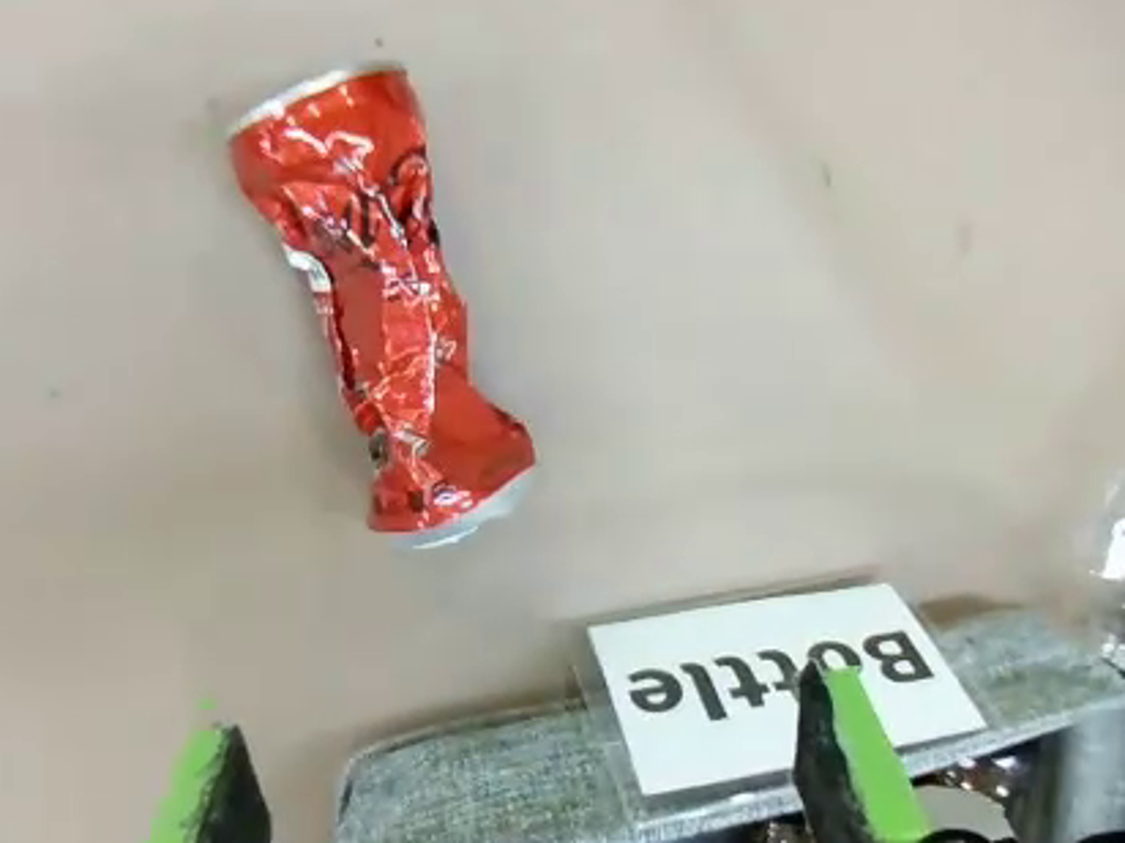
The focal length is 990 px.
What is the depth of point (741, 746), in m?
0.272
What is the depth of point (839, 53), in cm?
28.8
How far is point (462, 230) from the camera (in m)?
0.284
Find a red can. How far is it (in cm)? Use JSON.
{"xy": [386, 309], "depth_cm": 24.4}
